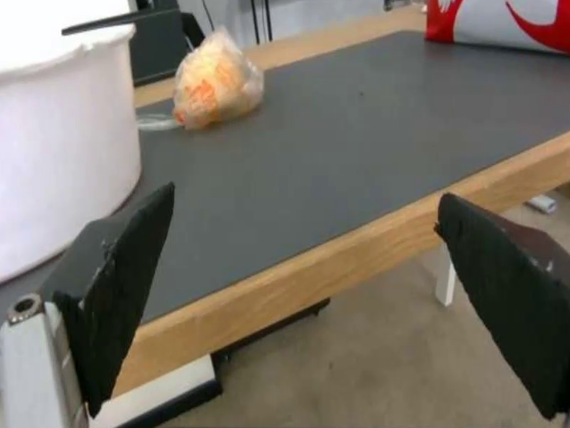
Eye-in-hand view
[INFO] pixel (387,91) camera depth: 380 mm
[INFO] farther item, pixel (195,241) vs pixel (126,288): Pixel (195,241)
[INFO] farther one between pixel (459,35) and pixel (225,227): Pixel (459,35)
